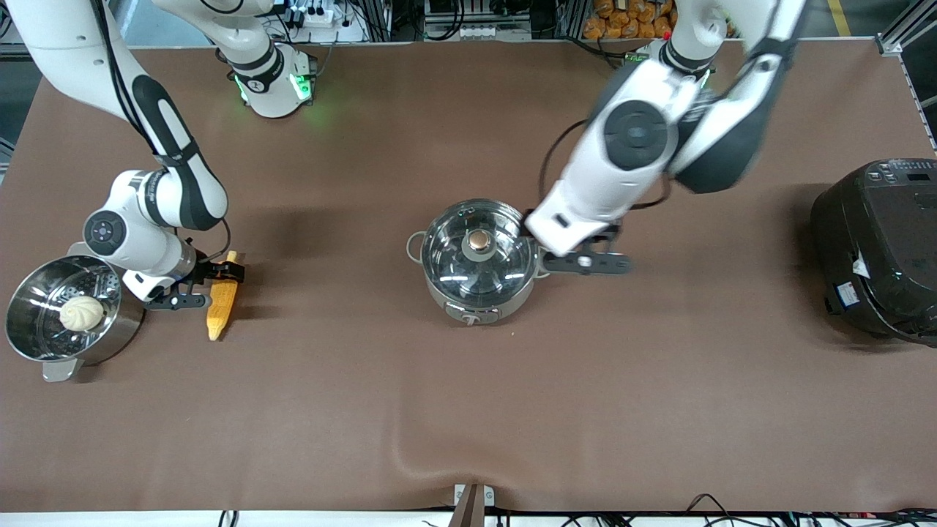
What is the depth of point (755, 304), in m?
1.083
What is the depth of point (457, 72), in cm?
131.6
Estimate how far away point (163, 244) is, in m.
0.821
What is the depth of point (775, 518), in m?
0.935
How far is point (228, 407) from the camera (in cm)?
102.8
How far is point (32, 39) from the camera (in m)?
0.617
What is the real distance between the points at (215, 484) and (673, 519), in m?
0.916
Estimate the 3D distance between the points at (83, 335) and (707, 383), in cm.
137.9
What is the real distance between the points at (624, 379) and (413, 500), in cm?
49.9
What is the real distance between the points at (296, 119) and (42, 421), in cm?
88.4
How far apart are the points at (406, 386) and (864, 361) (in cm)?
98.1
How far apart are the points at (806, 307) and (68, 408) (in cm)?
162.3
